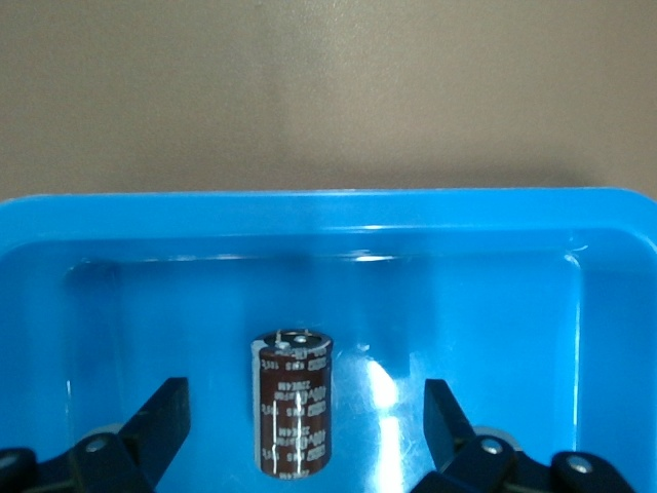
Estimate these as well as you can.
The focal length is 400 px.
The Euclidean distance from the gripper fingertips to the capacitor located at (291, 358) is 30 millimetres.
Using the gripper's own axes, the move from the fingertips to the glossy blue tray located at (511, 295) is 88 millimetres right, 43 millimetres up and 10 millimetres forward.
